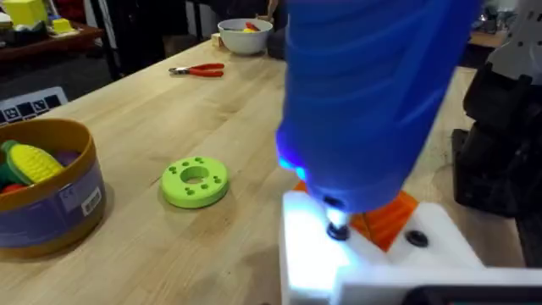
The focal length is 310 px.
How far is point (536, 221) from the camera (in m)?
0.37
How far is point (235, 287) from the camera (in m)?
0.31
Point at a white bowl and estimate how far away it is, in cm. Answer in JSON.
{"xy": [246, 36], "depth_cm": 80.9}
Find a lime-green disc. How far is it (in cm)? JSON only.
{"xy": [195, 180], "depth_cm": 42.8}
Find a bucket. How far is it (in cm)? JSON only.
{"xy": [47, 191], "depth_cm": 28.6}
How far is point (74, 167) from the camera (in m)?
0.30
